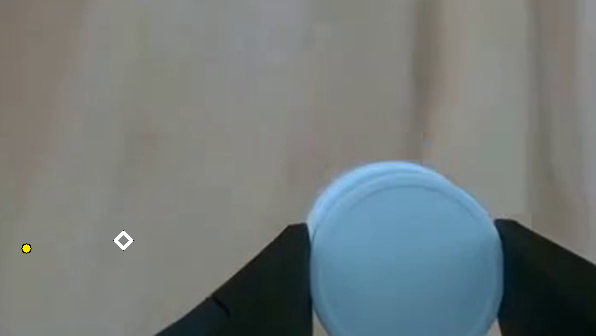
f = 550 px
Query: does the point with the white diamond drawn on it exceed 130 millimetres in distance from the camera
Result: Yes.
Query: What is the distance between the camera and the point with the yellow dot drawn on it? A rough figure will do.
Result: Approx. 207 millimetres.
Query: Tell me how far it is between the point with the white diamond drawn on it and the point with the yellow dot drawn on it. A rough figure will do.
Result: Approx. 35 millimetres.
